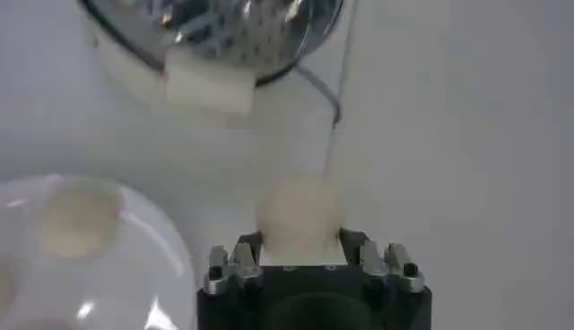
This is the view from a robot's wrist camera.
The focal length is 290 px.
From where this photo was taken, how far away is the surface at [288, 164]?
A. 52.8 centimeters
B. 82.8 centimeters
A. 52.8 centimeters
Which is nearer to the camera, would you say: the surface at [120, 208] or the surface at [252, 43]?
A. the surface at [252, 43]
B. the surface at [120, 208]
A. the surface at [252, 43]
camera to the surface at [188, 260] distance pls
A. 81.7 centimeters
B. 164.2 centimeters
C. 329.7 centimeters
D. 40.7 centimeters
D. 40.7 centimeters
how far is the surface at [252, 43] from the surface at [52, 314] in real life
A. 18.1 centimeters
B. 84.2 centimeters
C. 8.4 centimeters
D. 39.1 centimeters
D. 39.1 centimeters
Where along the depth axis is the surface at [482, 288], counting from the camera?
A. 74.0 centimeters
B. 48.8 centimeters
A. 74.0 centimeters
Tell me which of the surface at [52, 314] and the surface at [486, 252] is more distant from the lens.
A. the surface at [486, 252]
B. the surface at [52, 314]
A. the surface at [486, 252]
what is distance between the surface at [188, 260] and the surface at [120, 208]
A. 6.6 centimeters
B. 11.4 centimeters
B. 11.4 centimeters
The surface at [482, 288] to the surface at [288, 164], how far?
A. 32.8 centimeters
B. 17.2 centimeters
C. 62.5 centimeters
C. 62.5 centimeters
